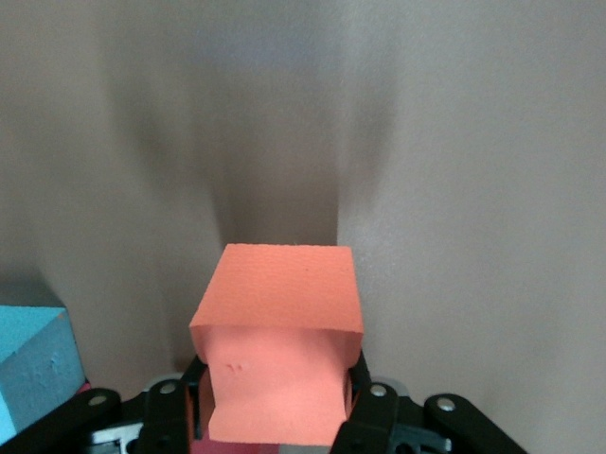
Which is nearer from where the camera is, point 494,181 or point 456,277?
point 494,181

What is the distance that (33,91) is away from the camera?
0.190 metres

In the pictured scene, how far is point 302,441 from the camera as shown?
0.480 feet

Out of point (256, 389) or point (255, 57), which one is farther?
point (255, 57)

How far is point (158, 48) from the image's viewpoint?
0.180m

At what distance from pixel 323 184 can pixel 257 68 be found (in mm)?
68

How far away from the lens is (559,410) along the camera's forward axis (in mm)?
249

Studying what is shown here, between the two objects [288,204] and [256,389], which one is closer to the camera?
[256,389]

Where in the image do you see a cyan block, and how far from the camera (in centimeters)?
(28,359), 21.0 centimeters

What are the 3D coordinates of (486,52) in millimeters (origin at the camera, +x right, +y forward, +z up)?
(86, 174, 86)

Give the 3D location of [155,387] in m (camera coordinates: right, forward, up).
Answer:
(-0.048, 0.116, -0.050)

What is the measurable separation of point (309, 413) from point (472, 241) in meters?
0.132

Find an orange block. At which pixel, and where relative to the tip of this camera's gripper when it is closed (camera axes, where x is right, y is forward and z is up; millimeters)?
(279, 312), offset (1, -34, 33)

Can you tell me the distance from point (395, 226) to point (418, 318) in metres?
0.064

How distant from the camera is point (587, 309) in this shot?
22.0cm

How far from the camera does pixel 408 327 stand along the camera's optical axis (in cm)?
23.1

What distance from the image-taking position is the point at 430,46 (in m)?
0.174

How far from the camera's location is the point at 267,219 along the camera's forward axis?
20.9 cm

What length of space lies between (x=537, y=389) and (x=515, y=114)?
18.2 cm
